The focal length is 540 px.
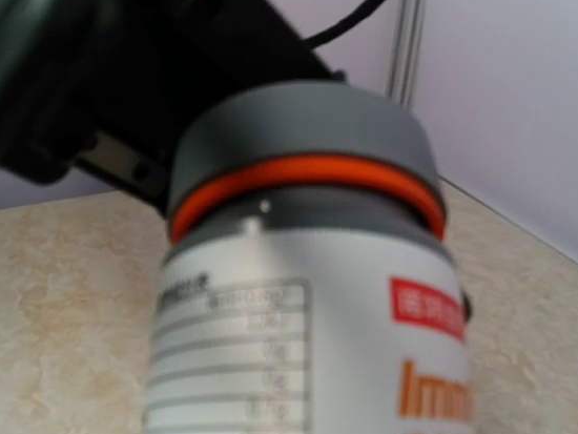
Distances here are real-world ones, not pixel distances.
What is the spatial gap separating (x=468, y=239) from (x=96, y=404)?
0.459 metres

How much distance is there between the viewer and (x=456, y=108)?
2.568ft

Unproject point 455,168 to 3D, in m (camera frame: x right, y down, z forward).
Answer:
(0.258, -0.074, 0.806)

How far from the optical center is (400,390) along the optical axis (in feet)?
0.204

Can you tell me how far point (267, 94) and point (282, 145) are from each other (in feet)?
0.036

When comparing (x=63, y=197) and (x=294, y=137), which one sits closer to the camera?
(x=294, y=137)

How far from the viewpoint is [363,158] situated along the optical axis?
7.8 cm

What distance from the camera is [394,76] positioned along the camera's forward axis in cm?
86.1

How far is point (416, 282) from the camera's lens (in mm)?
71

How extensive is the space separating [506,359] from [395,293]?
435 mm

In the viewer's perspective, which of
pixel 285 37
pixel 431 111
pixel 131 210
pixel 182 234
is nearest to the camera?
pixel 182 234

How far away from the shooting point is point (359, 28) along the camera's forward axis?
0.800 meters

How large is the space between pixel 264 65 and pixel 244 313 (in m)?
0.084

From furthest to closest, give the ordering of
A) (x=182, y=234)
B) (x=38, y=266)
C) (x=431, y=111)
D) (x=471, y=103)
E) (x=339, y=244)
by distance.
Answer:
1. (x=431, y=111)
2. (x=471, y=103)
3. (x=38, y=266)
4. (x=182, y=234)
5. (x=339, y=244)

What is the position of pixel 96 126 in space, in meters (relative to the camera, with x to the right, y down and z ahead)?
(-0.046, -0.022, 0.124)

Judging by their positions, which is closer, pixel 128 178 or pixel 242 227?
pixel 242 227

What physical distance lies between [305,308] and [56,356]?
0.406m

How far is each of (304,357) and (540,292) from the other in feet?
1.818

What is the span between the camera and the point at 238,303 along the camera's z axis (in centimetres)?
6.7

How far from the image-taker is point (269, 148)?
0.255 feet

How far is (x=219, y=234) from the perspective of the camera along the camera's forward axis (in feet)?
0.240

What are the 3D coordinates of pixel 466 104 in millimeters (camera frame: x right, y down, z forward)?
(263, -167, 763)

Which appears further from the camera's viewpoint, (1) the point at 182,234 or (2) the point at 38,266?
(2) the point at 38,266
